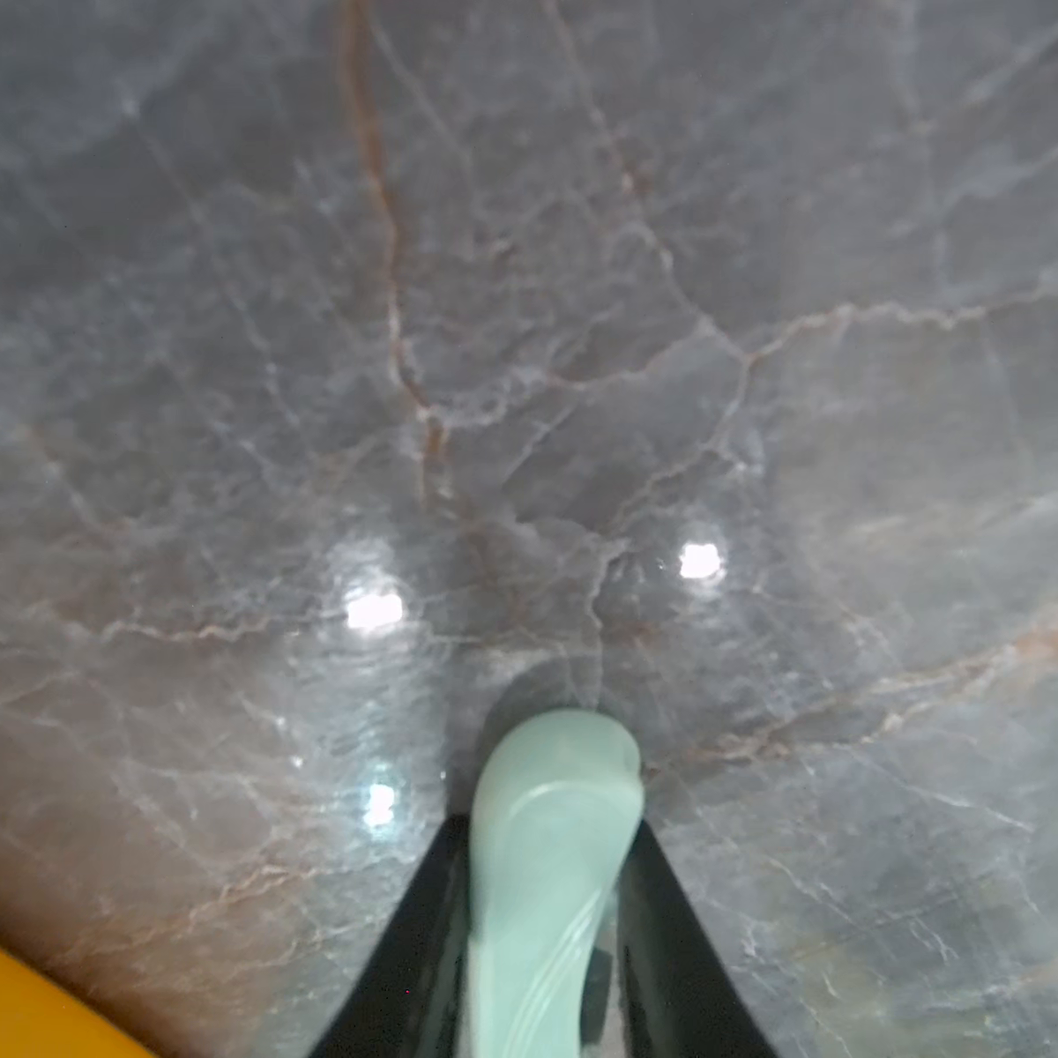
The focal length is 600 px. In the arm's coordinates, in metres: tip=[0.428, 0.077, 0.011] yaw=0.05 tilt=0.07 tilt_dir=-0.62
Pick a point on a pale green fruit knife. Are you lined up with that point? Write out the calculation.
Pale green fruit knife: at (553, 880)
Going straight down, the gripper lands at: (539, 853)
Offset right in the picture ≈ 0.001 m
Offset up in the picture ≈ 0.006 m, ignoring height (the point only appears below the landing spot because of the viewpoint)
Picture right, in the arm's axes = (cos(yaw), sin(yaw)) = (cos(0.05), sin(0.05)) = (0.999, 0.050)
Picture up, in the arm's axes = (-sin(yaw), cos(yaw)) = (-0.050, 0.999)
Move = offset right · picture right + offset up · picture up = 0.001 · (0.999, 0.050) + 0.006 · (-0.050, 0.999) = (0.001, 0.006) m
Target = tip + move = (0.428, 0.077) + (0.001, 0.006) = (0.429, 0.083) m
Distance to move = √(0.001² + 0.006²) = 0.006 m
Lined up (within 0.02 m)? 0.006 < 0.02, so yes
